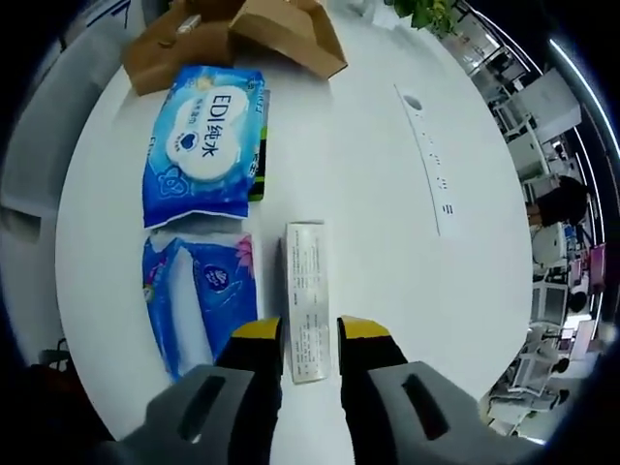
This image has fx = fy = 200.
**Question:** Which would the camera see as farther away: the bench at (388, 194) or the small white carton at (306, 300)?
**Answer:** the bench

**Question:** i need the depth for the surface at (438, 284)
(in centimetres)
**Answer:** 23.2 centimetres

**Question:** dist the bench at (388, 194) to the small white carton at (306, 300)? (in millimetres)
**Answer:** 171 millimetres

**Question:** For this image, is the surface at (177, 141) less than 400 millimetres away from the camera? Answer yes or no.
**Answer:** yes

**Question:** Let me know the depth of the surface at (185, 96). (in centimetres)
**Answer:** 15.2 centimetres

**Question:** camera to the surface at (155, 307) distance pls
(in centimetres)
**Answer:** 10.3 centimetres

